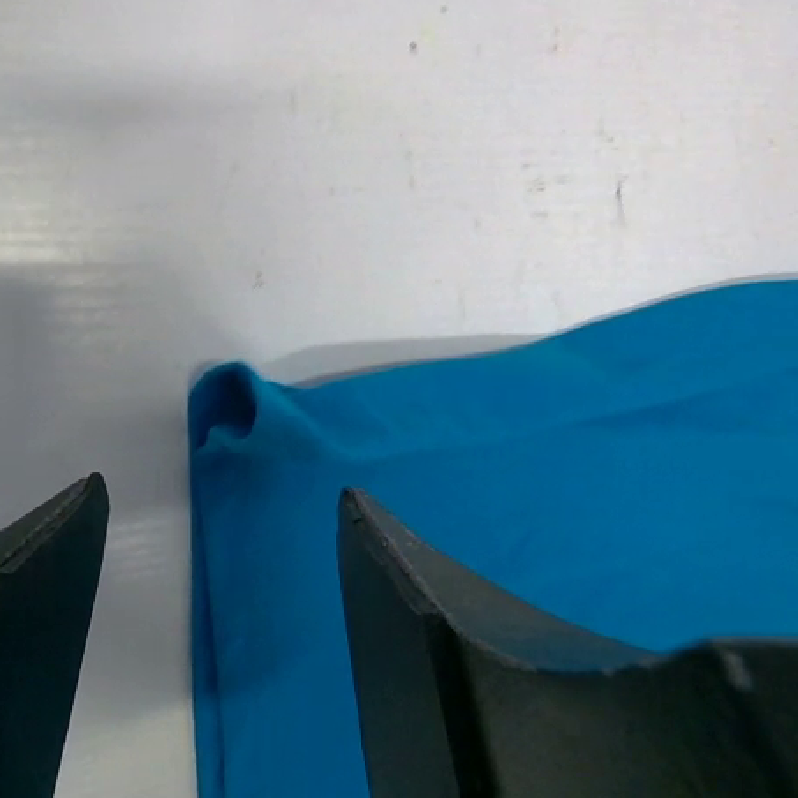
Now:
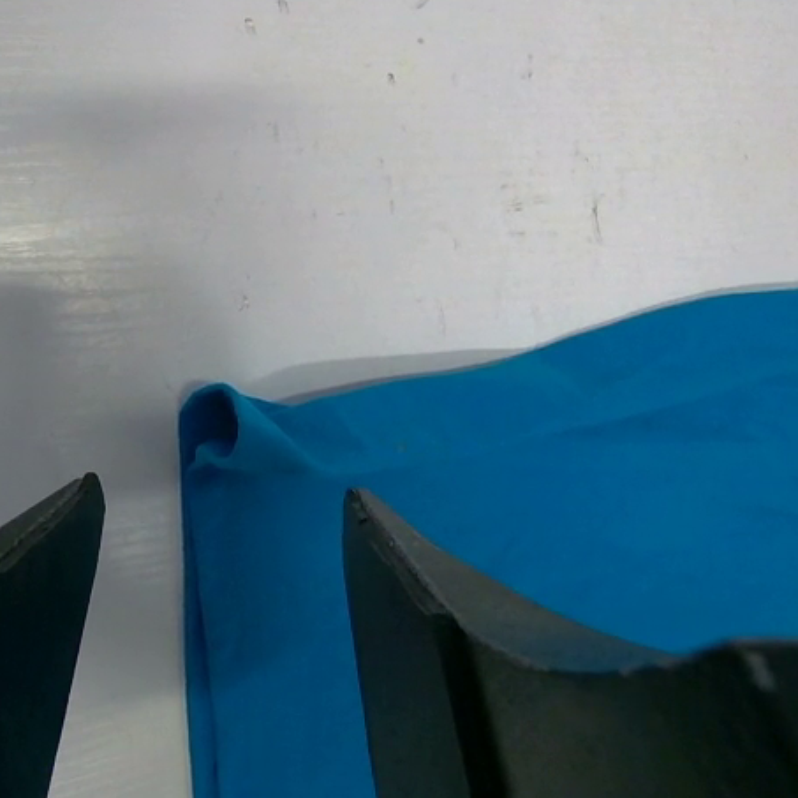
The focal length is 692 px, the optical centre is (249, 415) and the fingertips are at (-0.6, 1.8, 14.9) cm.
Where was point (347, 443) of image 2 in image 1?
[368, 426]
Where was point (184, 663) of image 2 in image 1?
[190, 661]
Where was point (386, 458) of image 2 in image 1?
[407, 443]
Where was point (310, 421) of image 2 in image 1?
[329, 404]
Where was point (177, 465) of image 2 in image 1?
[186, 450]
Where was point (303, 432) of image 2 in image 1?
[322, 415]
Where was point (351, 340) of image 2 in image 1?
[370, 321]
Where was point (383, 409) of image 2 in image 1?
[404, 392]
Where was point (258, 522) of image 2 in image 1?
[271, 510]
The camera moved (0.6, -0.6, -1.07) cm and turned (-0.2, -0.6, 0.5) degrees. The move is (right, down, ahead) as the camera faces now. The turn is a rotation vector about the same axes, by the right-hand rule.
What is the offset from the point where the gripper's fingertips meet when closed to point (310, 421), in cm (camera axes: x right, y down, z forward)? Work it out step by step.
Match in image 1: (329, 404)
Lens distortion: small
With the camera's turn undone = (329, 404) rotated by (0.2, 0.6, -0.5) degrees = (336, 401)
Shift in x = 336 − 310 = 26 px
Pixels from centre = 336 − 249 = 87 px
Depth = (focal length × move right − pixels from centre × move ahead) / shift = (692 × 0.6 − 87 × (-1.07)) / 26 = (415.2 − (-93.09)) / 26 = 508.29 / 26 = 19.5 cm
Right of the camera = (x − centre x) × depth / focal length = (310 − 249) × 19.5 / 692 = 1.7 cm
Down from the camera = (y − centre y) × depth / focal length = (421 − 415) × 19.5 / 692 = 0.2 cm
Offset = (right, down, depth) − fingertips = (1.7, 0.2, 19.5) − (-0.6, 1.8, 14.9) = (2.3, -1.6, 4.6) cm
Between the fingers? no
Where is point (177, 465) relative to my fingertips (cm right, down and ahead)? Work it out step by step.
Match in image 1: (186, 450)
Lens distortion: small
With the camera's turn undone = (186, 450) rotated by (0.2, 0.6, -0.5) degrees = (194, 448)
Shift in x = 194 − 177 = 17 px
Pixels from centre = 194 − 249 = -55 px
Depth = (focal length × move right − pixels from centre × move ahead) / shift = (692 × 0.6 − (-55) × (-1.07)) / 17 = (415.2 − 58.85) / 17 = 356.35 / 17 = 21.0 cm
Right of the camera = (x − centre x) × depth / focal length = (177 − 249) × 21.0 / 692 = -2.2 cm
Down from the camera = (y − centre y) × depth / focal length = (465 − 415) × 21.0 / 692 = 1.5 cm
Offset = (right, down, depth) − fingertips = (-2.2, 1.5, 21.0) − (-0.6, 1.8, 14.9) = (-1.6, -0.3, 6.1) cm
Between the fingers? no
